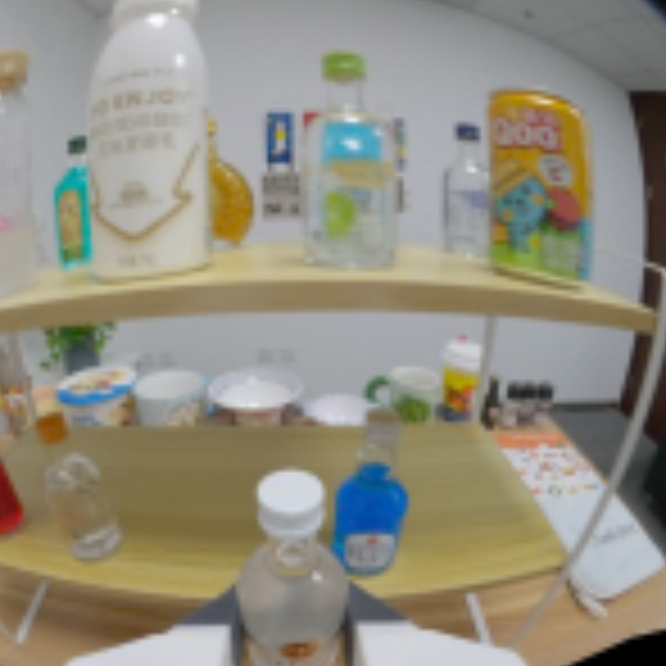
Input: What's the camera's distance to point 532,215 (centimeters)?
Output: Maybe 15.1 centimeters.
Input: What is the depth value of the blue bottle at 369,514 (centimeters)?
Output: 18.5 centimeters from the camera.
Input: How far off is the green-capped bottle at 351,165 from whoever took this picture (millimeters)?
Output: Roughly 141 millimeters from the viewpoint.
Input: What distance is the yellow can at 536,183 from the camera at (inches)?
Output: About 5.7 inches.
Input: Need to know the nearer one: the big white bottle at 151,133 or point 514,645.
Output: It's the big white bottle at 151,133.
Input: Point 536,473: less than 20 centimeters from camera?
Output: no
